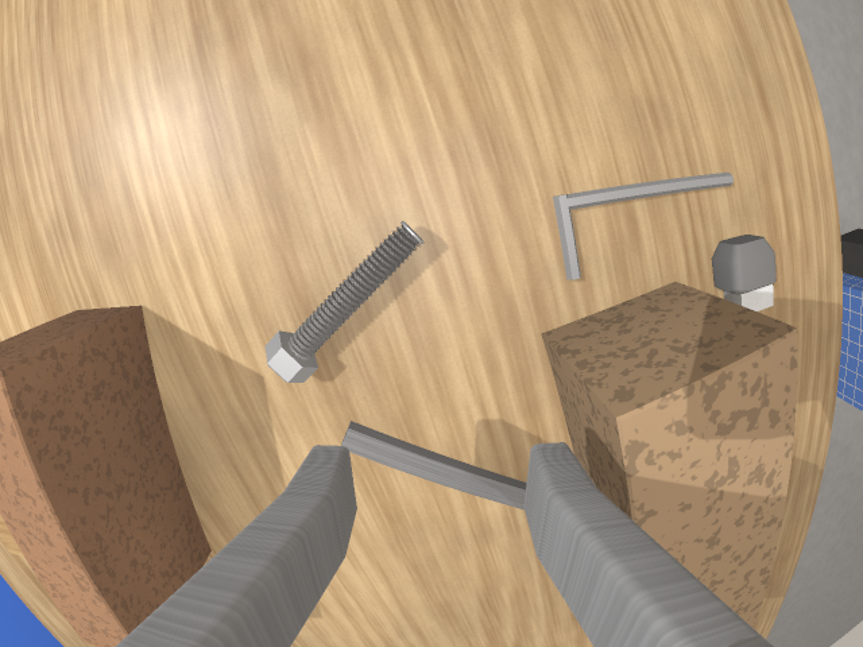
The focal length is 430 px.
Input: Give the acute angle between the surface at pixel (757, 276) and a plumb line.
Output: Approx. 90°.
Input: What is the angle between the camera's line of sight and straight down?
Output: Approx. 15°.
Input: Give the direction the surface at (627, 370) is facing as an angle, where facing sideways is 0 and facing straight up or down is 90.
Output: Approx. 0°.
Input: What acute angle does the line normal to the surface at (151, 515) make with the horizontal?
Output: Approx. 0°.
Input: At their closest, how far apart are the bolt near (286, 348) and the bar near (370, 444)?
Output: Approx. 23 mm.
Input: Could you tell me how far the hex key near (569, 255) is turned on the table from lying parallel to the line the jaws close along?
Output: Approx. 12°.
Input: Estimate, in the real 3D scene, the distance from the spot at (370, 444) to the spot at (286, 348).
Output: Approx. 46 mm.
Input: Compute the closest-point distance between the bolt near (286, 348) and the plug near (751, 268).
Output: Approx. 108 mm.
